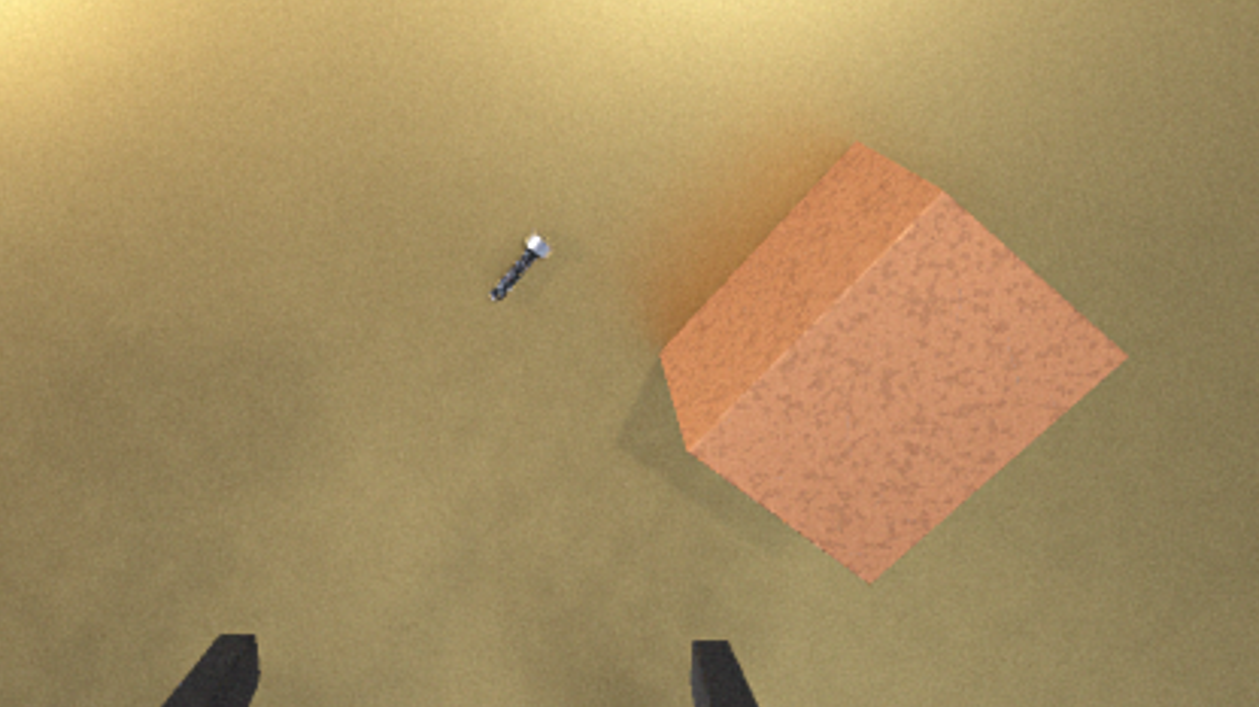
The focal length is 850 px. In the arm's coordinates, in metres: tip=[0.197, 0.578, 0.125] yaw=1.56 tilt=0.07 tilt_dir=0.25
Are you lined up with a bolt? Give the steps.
Bolt: pixel (523, 262)
Where the gripper would land: (514, 279)
Error right in the image: about 0.004 m
Error up in the image: about 0.007 m
Image right, in the arm's axes = (cos(yaw), sin(yaw)) = (cos(1.56), sin(1.56)) = (0.011, 1.000)
Image up, in the arm's axes = (-sin(yaw), cos(yaw)) = (-1.000, 0.011)
Move = error right * image right + error up * image up = 0.004 * (0.011, 1.000) + 0.007 * (-1.000, 0.011) = (-0.007, 0.004) m
New position = tip + move = (0.197, 0.578) + (-0.007, 0.004) = (0.190, 0.582) m
Length of the move = sqrt((-0.007)^2 + 0.004^2) = 0.008 m
Lined up (within 0.02 m)? 0.008 < 0.02, so yes
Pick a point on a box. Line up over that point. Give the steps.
Box: pixel (878, 362)
Where the gripper would land: (514, 279)
Error right in the image: about 0.119 m
Error up in the image: about -0.003 m
Image right, in the arm's axes = (cos(yaw), sin(yaw)) = (cos(1.56), sin(1.56)) = (0.011, 1.000)
Image up, in the arm's axes = (-sin(yaw), cos(yaw)) = (-1.000, 0.011)
Move = error right * image right + error up * image up = 0.119 * (0.011, 1.000) + (-0.003) * (-1.000, 0.011) = (0.004, 0.119) m
New position = tip + move = (0.197, 0.578) + (0.004, 0.119) = (0.201, 0.697) m
Length of the move = sqrt(0.004^2 + 0.119^2) = 0.119 m
Already lined up (within 0.02 m)? 0.119 >= 0.02, so no
